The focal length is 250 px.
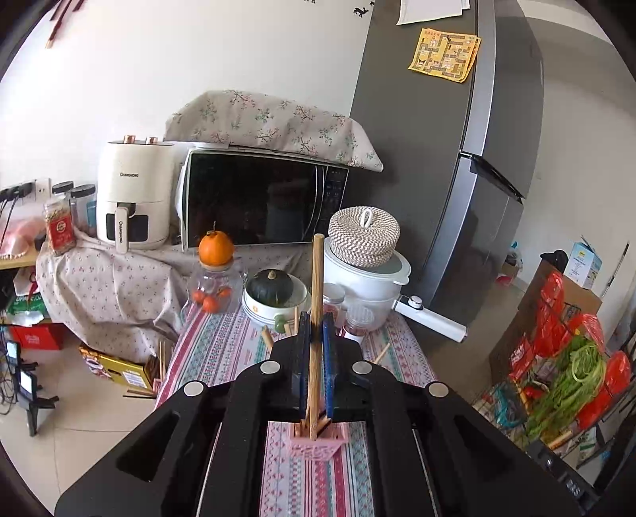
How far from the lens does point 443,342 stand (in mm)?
1054

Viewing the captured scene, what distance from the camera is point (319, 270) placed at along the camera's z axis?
0.459ft

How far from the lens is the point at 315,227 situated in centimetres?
74.2

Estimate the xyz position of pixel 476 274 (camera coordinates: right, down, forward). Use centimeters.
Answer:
(64.8, 5.9, 85.1)

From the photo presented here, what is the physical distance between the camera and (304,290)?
0.601m

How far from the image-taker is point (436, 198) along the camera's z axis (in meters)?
0.644

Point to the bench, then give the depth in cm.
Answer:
(223,346), 47.6 cm

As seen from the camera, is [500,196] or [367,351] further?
[500,196]

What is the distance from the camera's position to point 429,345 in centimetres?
92.7

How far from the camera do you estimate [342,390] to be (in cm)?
7.5

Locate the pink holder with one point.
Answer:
(321, 441)

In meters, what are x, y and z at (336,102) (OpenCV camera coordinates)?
(0.077, -0.663, 0.883)

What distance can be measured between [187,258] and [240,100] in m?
0.426

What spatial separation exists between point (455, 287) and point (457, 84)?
67.7 centimetres

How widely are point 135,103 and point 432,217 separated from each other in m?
1.060

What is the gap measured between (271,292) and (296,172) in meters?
0.320

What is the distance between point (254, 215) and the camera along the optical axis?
0.630 metres

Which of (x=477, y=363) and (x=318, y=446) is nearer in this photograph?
(x=318, y=446)

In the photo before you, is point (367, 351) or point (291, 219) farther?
point (291, 219)
